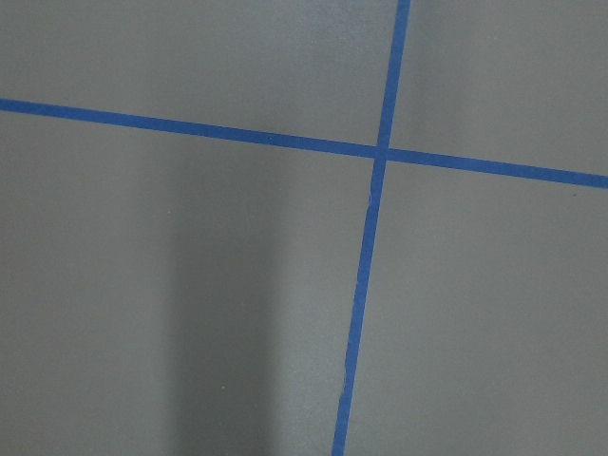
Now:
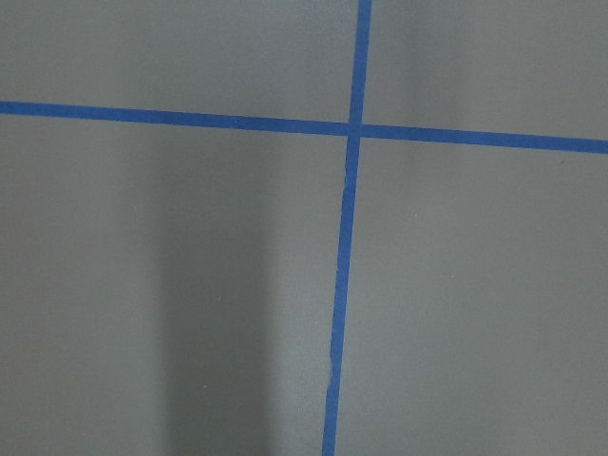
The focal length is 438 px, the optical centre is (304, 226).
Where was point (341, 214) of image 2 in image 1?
[364, 231]
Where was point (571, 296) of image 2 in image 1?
[576, 322]
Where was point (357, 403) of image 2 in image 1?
[368, 412]
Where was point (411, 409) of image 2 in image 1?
[419, 421]
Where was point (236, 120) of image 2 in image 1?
[271, 137]
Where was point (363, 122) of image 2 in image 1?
[390, 146]
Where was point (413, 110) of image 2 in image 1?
[437, 138]
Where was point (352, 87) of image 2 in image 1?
[382, 114]
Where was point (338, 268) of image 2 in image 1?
[358, 282]
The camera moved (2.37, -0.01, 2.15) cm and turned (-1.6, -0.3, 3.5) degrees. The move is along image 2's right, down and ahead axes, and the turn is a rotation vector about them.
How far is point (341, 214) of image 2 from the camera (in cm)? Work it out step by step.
Same point in image 1: (364, 231)
Lens distortion: small
With the camera's turn undone = (364, 231) rotated by (1.6, 0.3, -3.5) degrees = (366, 215)
Disparity in x = 366 − 341 = 25 px
Pixels from centre = 366 − 304 = 62 px
Depth = (focal length × move right − pixels from centre × move ahead) ÷ disparity = (438 × 2.37 − 62 × 2.15) ÷ 25 = (1038.06 − 133.3) ÷ 25 = 904.76 ÷ 25 = 36.2 cm
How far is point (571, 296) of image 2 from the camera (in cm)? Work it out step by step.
Same point in image 1: (576, 322)
Lens distortion: small
With the camera's turn undone = (576, 322) rotated by (1.6, 0.3, -3.5) degrees = (583, 293)
Disparity in x = 583 − 571 = 12 px
Pixels from centre = 583 − 304 = 279 px
Depth = (focal length × move right − pixels from centre × move ahead) ÷ disparity = (438 × 2.37 − 279 × 2.15) ÷ 12 = (1038.06 − 599.85) ÷ 12 = 438.21 ÷ 12 = 36.5 cm
